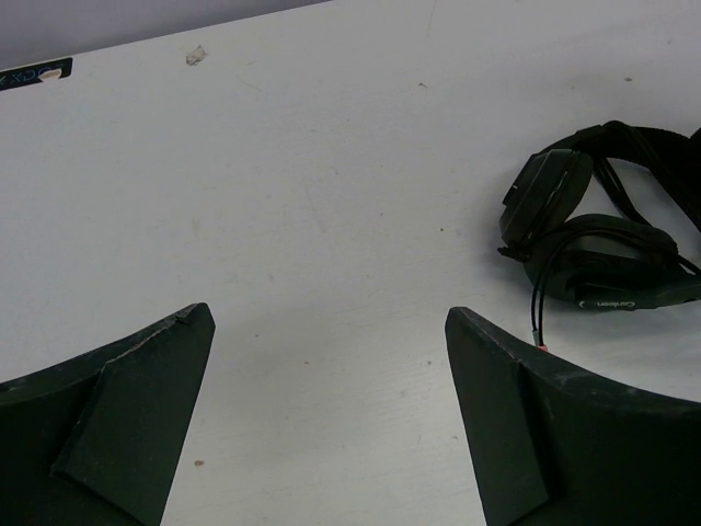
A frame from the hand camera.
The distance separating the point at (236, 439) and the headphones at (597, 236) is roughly 29.6 cm.
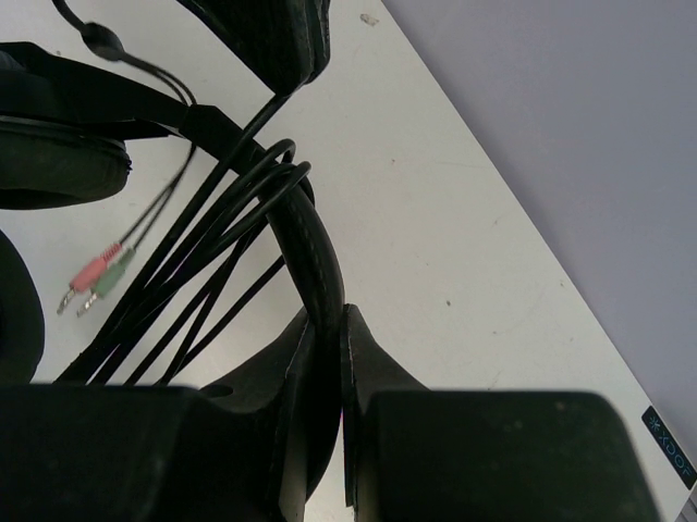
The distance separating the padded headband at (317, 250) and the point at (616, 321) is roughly 62.8 cm.
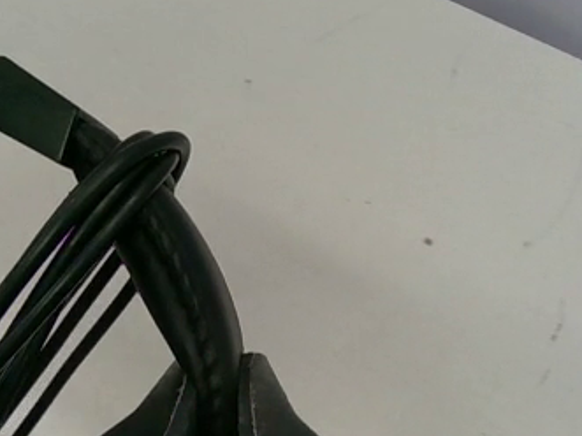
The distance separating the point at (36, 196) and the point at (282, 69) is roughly 23.4 cm.
